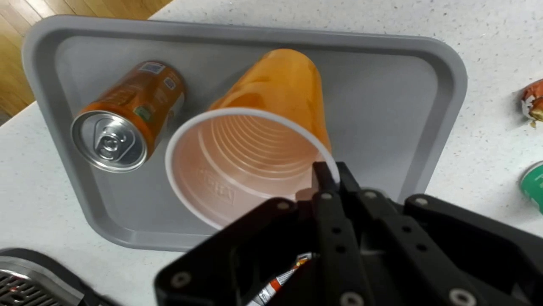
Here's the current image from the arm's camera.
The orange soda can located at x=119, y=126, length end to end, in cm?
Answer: Roughly 10.9 cm
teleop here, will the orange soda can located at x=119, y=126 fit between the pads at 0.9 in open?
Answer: No
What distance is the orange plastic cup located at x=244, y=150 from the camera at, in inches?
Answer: Roughly 8.2 in
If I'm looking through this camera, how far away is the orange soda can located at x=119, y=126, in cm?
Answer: Roughly 21.9 cm
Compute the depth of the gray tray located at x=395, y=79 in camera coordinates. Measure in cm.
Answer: Roughly 29.8 cm
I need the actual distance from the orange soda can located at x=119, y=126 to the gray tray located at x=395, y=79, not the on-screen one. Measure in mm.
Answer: Roughly 244 mm
